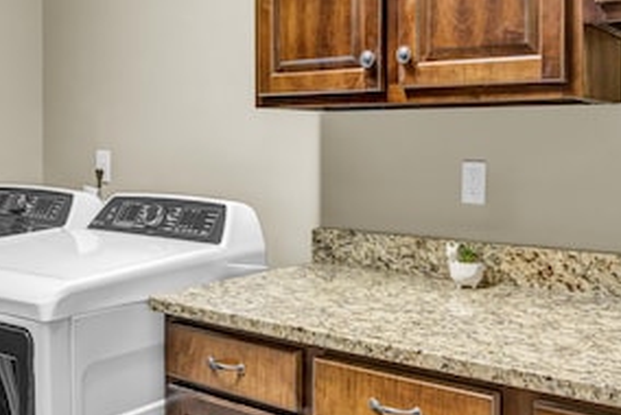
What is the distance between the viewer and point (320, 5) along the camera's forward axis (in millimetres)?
1782

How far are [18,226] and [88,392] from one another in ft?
3.40

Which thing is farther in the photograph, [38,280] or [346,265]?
[346,265]

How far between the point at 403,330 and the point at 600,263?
1.87ft

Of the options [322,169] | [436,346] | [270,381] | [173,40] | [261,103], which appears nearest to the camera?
[436,346]

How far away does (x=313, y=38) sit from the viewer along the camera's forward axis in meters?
1.81

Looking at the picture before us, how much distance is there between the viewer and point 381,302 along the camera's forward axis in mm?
1731

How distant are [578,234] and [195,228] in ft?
3.54

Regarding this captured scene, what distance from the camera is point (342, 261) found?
7.29ft

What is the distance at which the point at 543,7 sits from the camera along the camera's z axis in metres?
1.43

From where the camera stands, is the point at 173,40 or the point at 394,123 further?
the point at 173,40

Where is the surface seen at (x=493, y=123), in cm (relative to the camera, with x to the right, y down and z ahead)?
(48, -22, 192)

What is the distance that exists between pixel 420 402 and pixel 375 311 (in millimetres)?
301

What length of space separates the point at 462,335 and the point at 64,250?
1.19m

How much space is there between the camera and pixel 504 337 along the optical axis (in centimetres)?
141

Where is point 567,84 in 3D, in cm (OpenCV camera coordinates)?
(51, -24, 145)

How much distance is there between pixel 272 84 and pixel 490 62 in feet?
1.99

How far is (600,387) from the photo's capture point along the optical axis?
114 cm

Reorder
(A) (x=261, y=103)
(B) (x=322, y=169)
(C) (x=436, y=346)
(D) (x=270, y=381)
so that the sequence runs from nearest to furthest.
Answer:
1. (C) (x=436, y=346)
2. (D) (x=270, y=381)
3. (A) (x=261, y=103)
4. (B) (x=322, y=169)

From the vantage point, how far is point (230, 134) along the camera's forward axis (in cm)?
256

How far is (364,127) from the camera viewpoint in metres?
2.18

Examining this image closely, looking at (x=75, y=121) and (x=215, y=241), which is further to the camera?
(x=75, y=121)

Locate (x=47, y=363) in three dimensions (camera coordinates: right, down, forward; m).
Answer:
(-0.56, 0.33, 1.74)
